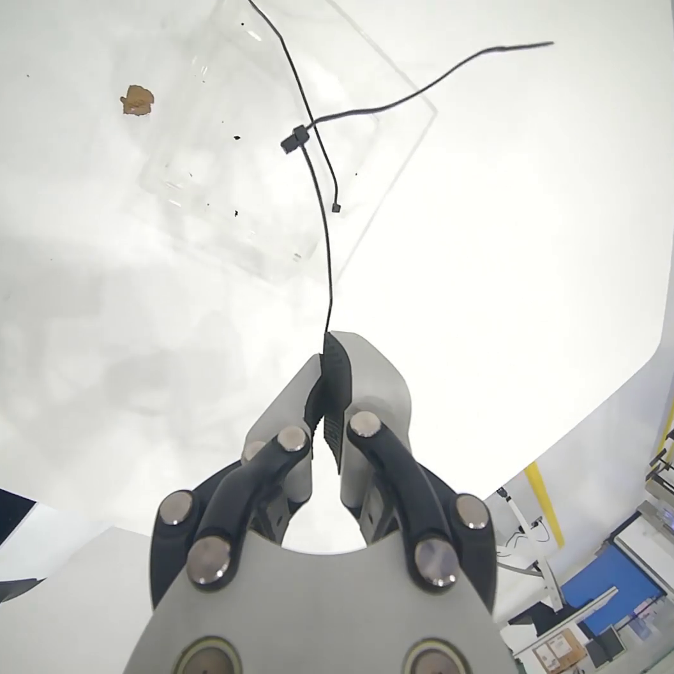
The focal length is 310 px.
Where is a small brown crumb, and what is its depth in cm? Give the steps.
Location: (139, 99)
Endpoints: (120, 98), (153, 103)
Span in pixels = √((153 - 120)² + (103 - 98)²) = 33 px
Physical span ≈ 1.4 cm
Distance from the camera = focal length · physical span / span in pixels = 310 · 1.4 / 33 = 13.2 cm
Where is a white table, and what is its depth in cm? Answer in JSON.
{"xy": [509, 255], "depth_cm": 25.8}
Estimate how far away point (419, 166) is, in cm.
19.7
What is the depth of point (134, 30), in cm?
12.5
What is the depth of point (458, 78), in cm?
18.0
